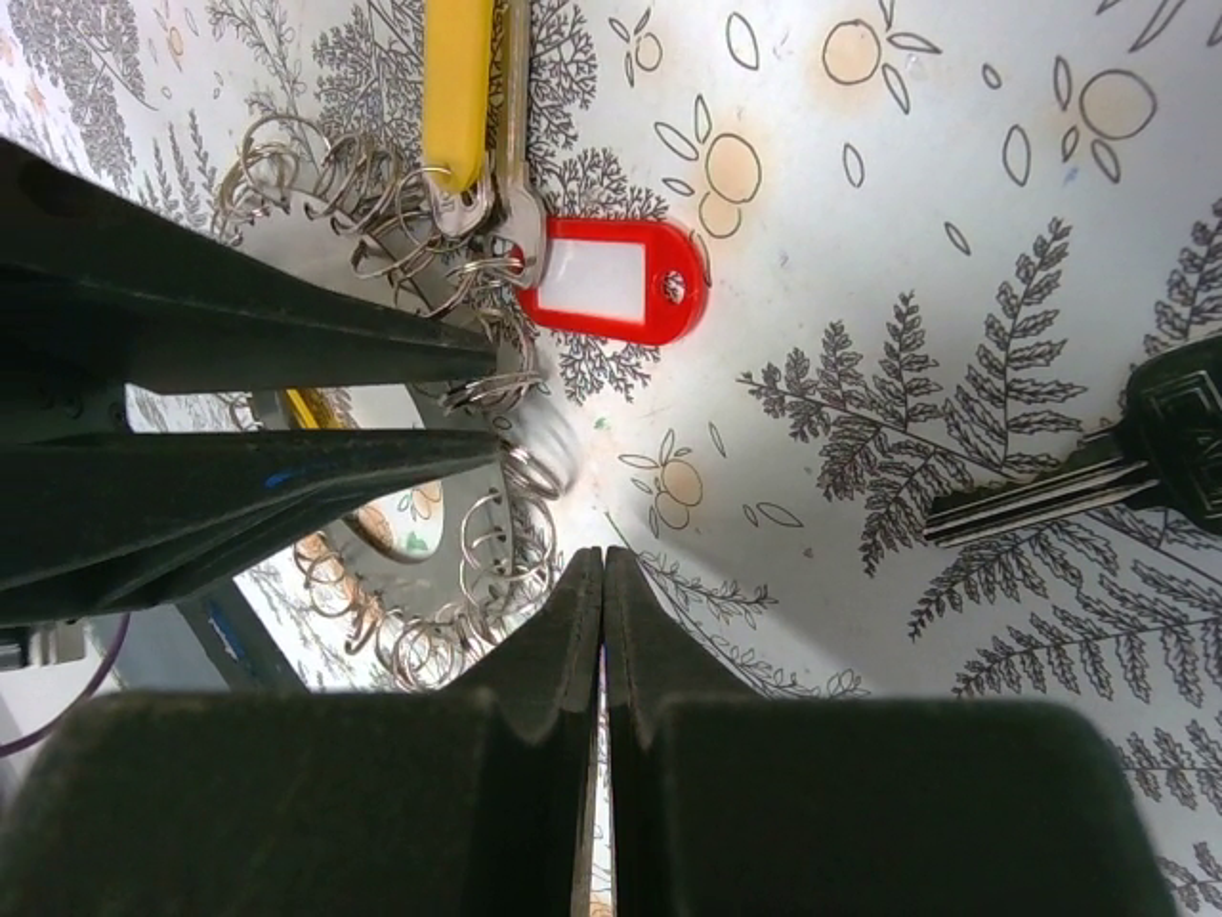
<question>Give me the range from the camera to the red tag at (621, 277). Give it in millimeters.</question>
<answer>142 millimeters</answer>
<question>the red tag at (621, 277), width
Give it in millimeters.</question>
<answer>22 millimeters</answer>
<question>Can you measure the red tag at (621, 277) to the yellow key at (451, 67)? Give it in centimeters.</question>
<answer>5.3 centimeters</answer>
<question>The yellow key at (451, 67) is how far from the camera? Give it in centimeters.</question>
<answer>14.3 centimeters</answer>
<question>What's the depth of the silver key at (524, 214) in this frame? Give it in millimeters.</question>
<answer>151 millimeters</answer>
